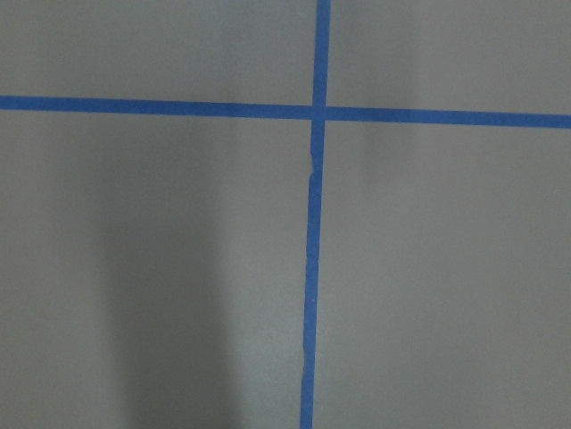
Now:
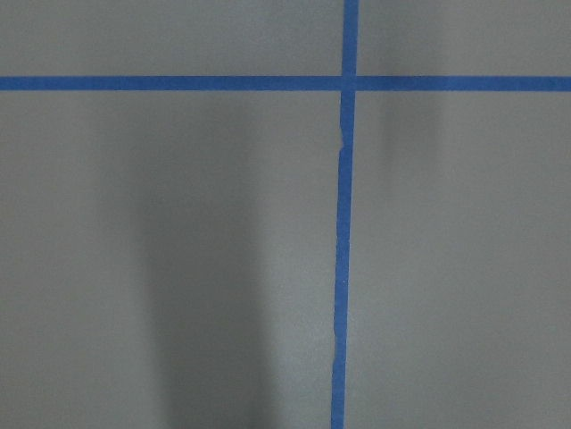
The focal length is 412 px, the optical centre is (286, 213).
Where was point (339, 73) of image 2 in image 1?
[310, 103]
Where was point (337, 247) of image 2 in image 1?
[307, 267]
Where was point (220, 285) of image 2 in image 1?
[193, 305]
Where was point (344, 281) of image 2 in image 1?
[313, 299]
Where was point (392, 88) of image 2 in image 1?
[359, 119]
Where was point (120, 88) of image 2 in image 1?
[94, 110]
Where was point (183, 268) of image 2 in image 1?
[155, 288]
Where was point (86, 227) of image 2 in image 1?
[57, 248]
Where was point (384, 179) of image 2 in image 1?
[352, 203]
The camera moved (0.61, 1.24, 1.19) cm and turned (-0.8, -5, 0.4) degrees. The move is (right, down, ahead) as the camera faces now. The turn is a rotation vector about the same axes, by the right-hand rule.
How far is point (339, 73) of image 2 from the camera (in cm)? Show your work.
In image 1: (310, 103)
Lens distortion: small
Without the rotation = (310, 103) rotated by (0.8, 5, -0.4) degrees = (346, 96)
Shift in y = 96 - 73 = 23 px
Pixels from centre = 96 - 213 = -117 px
Depth = (focal length × move down - pixels from centre × move ahead) / shift = (412 × 1.24 - (-117) × 1.19) / 23 = (510.88 - (-139.23)) / 23 = 650.11 / 23 = 28.3 cm
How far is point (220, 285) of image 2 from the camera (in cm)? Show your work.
In image 1: (193, 305)
Lens distortion: small
Without the rotation = (193, 305) rotated by (0.8, 5, -0.4) degrees = (231, 298)
Shift in y = 298 - 285 = 13 px
Pixels from centre = 298 - 213 = 85 px
Depth = (focal length × move down - pixels from centre × move ahead) / shift = (412 × 1.24 - 85 × 1.19) / 13 = (510.88 - 101.15) / 13 = 409.73 / 13 = 31.5 cm
